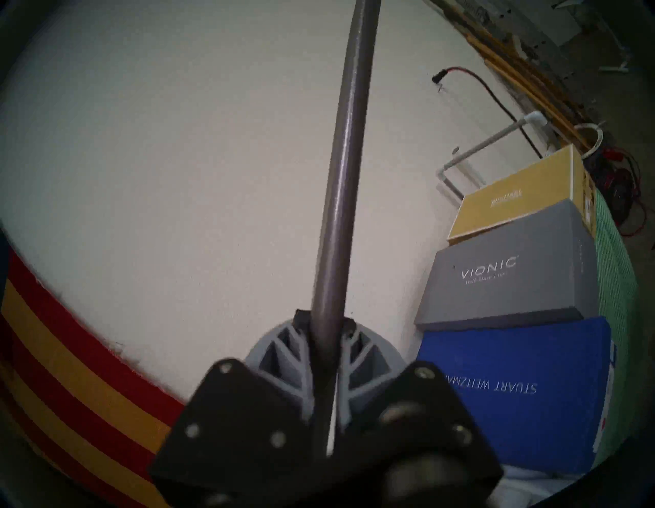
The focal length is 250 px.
From where the picture was taken, the spot at (432, 220) is about 62.1 cm away.
Along the optical axis, the spot at (460, 119) is offset behind the spot at (291, 100) by 33.2 cm.
The z-distance from the camera to the grey shoehorn at (345, 160) is 12.6 cm.
Along the camera's viewing axis, the spot at (322, 62) is 55.2 cm out.
The camera sees the spot at (313, 34) at a depth of 56.4 cm.
Of the spot at (456, 259) and the spot at (539, 428), the camera is closer to the spot at (539, 428).
The vector from the grey shoehorn at (345, 160) to the spot at (539, 428) has a length of 32.0 cm.
